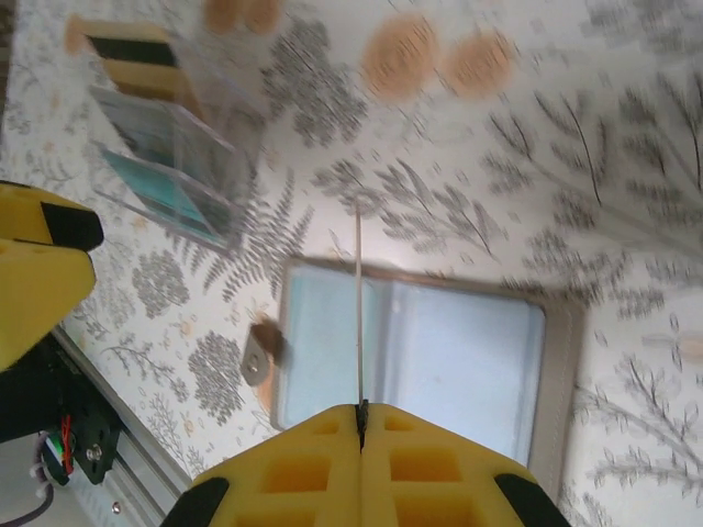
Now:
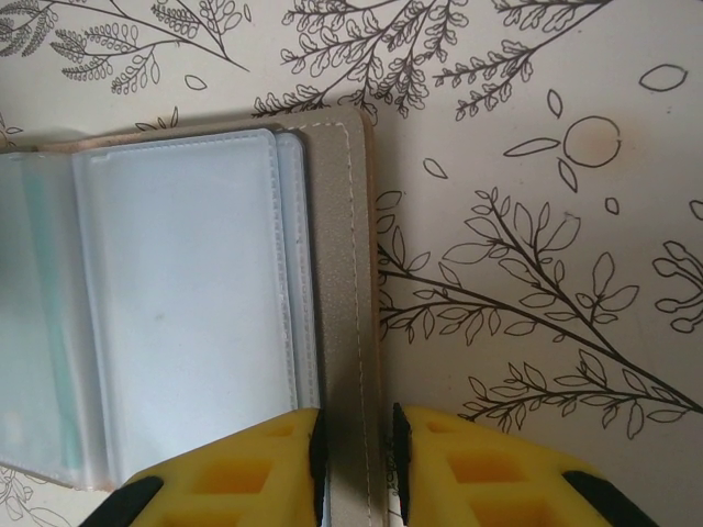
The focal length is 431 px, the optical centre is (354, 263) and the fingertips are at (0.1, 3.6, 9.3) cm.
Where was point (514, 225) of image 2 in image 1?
[642, 375]
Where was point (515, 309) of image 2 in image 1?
[637, 418]
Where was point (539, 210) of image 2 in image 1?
[658, 371]
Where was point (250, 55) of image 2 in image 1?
[503, 255]
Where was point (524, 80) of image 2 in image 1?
[658, 307]
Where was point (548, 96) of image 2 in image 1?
[670, 317]
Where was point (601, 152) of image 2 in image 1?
[695, 350]
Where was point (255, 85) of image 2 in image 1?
[503, 270]
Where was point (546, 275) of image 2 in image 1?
[657, 405]
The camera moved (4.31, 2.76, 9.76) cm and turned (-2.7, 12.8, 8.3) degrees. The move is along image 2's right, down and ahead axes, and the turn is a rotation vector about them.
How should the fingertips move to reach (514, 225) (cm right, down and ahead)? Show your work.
Same point in image 1: (642, 375)
Lens distortion: small
Without the rotation = (642, 375) rotated by (2.7, -12.8, -8.3) degrees = (527, 311)
Disparity in y = 311 - 225 = 86 px
Pixels from centre = 311 - 263 = 48 px
Depth = (focal length · move down - pixels from centre · move ahead) / disparity = (431 · 2.76 - 48 · 9.76) / 86 = (1189.56 - 468.48) / 86 = 721.08 / 86 = 8.4 cm
Right of the camera = (x - centre x) · depth / focal length = (514 - 354) · 8.4 / 431 = 3.1 cm
Down from the camera = (y - centre y) · depth / focal length = (225 - 263) · 8.4 / 431 = -0.7 cm
Offset = (right, down, depth) - fingertips = (3.1, -0.7, 8.4) - (0.1, 3.6, 9.3) = (3.0, -4.3, -0.9) cm
If I closed now, would that point be between the fingertips? no
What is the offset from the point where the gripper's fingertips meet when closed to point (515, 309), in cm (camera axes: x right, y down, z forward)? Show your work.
Same point in image 1: (637, 418)
Lens distortion: small
Without the rotation = (637, 418) rotated by (2.7, -12.8, -8.3) degrees = (528, 349)
Disparity in y = 349 - 309 = 40 px
Pixels from centre = 349 - 263 = 86 px
Depth = (focal length · move down - pixels from centre · move ahead) / disparity = (431 · 2.76 - 86 · 9.76) / 40 = (1189.56 - 839.36) / 40 = 350.2 / 40 = 8.8 cm
Right of the camera = (x - centre x) · depth / focal length = (515 - 354) · 8.8 / 431 = 3.3 cm
Down from the camera = (y - centre y) · depth / focal length = (309 - 263) · 8.8 / 431 = 0.9 cm
Offset = (right, down, depth) - fingertips = (3.3, 0.9, 8.8) - (0.1, 3.6, 9.3) = (3.2, -2.7, -0.5) cm
If I closed now, would that point be between the fingertips? no
